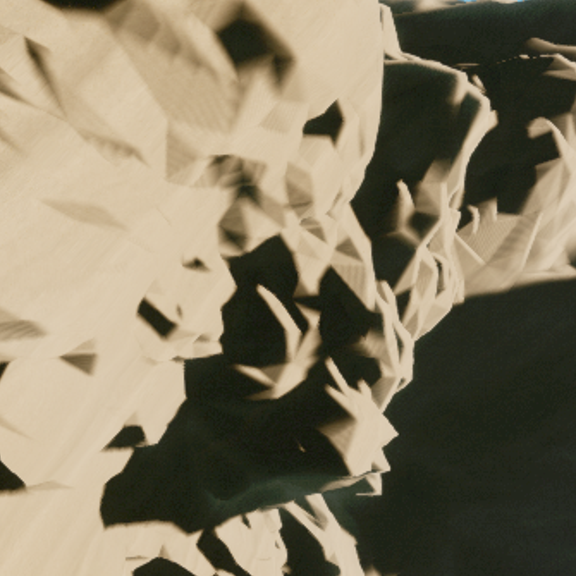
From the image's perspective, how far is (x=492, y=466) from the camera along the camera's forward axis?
89.9 ft

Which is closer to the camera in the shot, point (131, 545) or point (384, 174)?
point (131, 545)

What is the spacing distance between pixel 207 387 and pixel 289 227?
399cm

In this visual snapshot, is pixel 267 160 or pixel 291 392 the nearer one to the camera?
pixel 267 160

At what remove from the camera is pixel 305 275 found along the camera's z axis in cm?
1223

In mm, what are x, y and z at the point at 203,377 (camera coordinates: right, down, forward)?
(-1944, 2014, 12188)

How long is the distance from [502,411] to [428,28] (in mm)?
16738

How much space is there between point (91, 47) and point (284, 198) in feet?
19.3

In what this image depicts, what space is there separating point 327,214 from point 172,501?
8338mm

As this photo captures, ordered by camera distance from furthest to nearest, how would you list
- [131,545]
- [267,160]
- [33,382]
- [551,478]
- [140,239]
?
[551,478]
[131,545]
[267,160]
[140,239]
[33,382]

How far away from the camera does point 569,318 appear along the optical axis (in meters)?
25.6

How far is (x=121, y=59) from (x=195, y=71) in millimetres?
1104

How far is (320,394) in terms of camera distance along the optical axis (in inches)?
513

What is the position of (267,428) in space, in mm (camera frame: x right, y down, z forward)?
(-545, 3199, 12551)

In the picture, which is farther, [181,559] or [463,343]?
[463,343]

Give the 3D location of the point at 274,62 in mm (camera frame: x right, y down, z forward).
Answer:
(-233, -2970, 7381)

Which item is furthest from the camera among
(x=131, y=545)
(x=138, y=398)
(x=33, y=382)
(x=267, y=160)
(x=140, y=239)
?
(x=131, y=545)

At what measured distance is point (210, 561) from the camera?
15951mm

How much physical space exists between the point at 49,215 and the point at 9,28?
6.68 ft

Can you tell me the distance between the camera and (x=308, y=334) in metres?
12.4

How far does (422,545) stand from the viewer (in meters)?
27.0

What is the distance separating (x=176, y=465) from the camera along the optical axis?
13594mm

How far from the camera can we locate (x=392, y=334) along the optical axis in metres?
13.3
